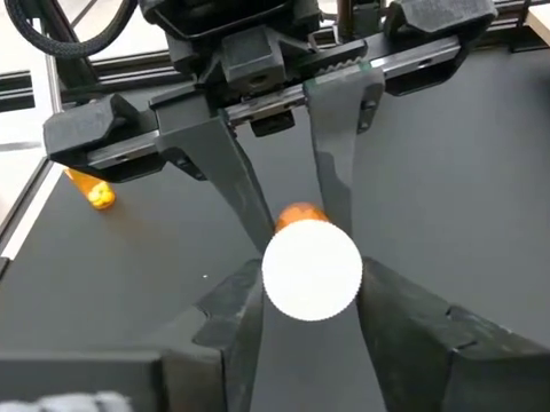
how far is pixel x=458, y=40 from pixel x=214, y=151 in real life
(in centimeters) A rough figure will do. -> roughly 11 centimeters
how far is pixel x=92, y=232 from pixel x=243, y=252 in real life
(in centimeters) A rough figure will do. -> roughly 14 centimeters
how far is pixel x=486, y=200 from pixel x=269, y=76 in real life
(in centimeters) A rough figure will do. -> roughly 22 centimeters
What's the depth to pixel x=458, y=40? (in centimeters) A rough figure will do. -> Roughly 15 centimeters from the viewpoint.
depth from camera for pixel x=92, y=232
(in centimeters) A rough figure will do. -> Around 32 centimeters.
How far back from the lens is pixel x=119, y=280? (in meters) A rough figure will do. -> Depth: 0.29 meters.
